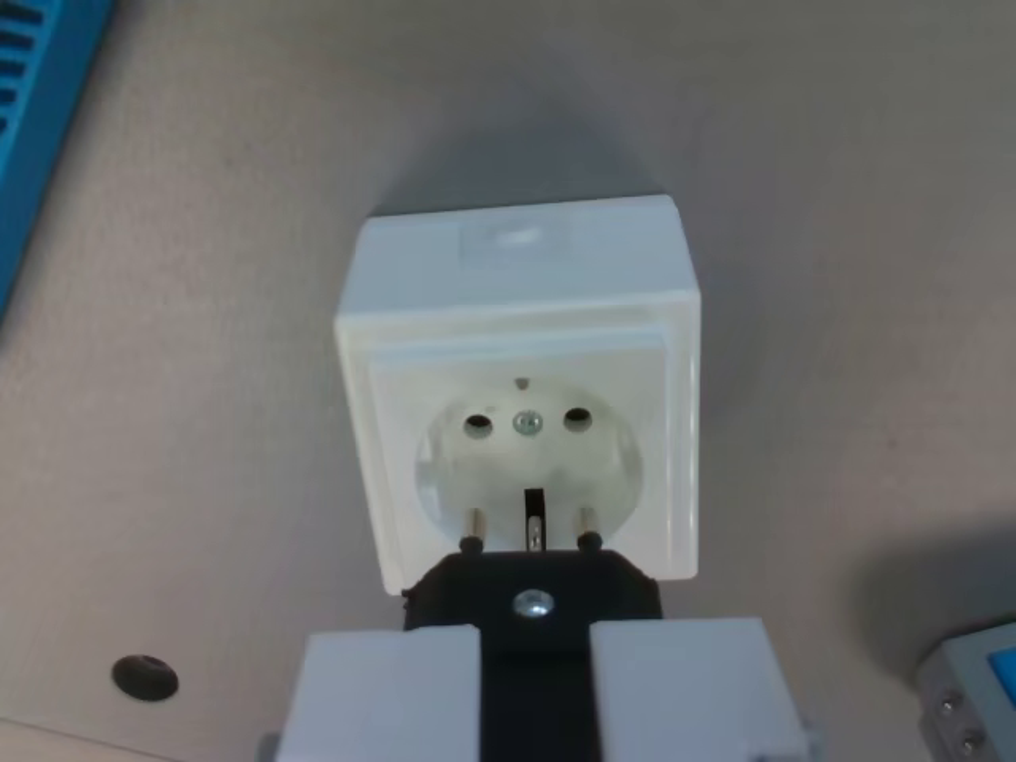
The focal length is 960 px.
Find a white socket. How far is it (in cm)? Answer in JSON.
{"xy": [527, 313], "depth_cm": 15.8}
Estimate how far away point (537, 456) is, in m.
0.187
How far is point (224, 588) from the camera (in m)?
0.249
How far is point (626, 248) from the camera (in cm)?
17.2
